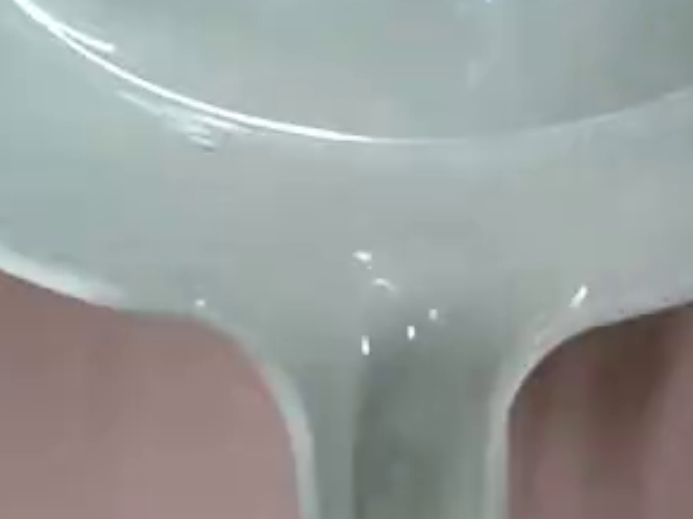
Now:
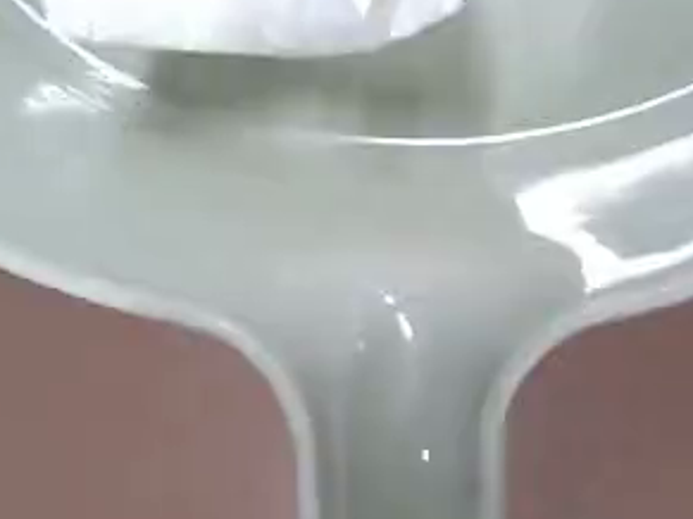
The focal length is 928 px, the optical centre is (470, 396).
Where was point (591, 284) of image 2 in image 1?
moved
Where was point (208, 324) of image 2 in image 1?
moved
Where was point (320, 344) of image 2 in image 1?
moved
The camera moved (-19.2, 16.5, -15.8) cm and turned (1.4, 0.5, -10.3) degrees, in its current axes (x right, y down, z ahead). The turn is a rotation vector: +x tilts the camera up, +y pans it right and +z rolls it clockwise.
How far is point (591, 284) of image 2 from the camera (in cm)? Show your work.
Same point in image 1: it moved, so can't triangulate
Depth by eye ≈ 13.4 cm
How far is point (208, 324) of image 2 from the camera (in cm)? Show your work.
Same point in image 1: it moved, so can't triangulate
Depth by eye ≈ 12.8 cm
